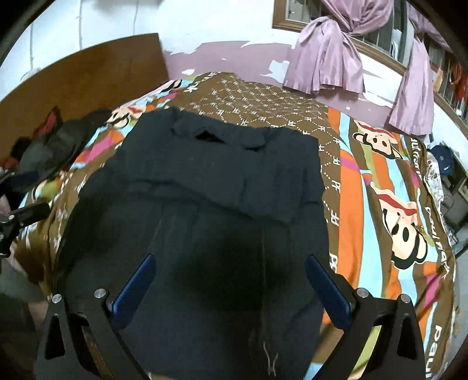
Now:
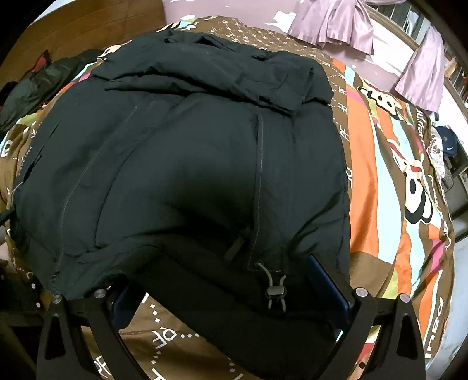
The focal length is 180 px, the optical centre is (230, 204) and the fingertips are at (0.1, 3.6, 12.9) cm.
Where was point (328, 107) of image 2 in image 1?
[319, 205]
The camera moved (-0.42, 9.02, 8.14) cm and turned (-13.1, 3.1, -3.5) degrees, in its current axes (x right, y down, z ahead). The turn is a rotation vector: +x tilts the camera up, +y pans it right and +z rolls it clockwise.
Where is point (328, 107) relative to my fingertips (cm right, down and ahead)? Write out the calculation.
Match in image 1: (319, 205)
Lens distortion: too large to triangulate
Depth ≈ 21.1 cm
Right of the camera ≈ 14.6 cm
Down from the camera ≈ -14.5 cm
From the fingertips = (right, down, depth) − fingertips = (14.6, -14.5, 21.1) − (0.1, 3.6, 12.9) = (14.5, -18.1, 8.2) cm
Between the fingers? no
